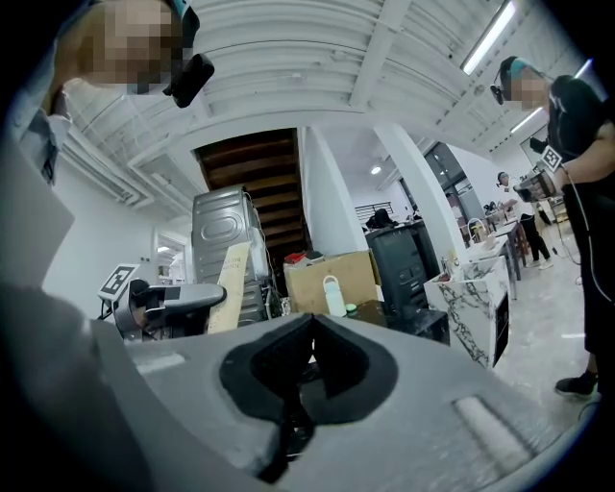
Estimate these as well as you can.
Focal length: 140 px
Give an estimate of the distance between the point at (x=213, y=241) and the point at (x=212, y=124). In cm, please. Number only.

124

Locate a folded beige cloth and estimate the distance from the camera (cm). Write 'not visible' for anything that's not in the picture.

not visible

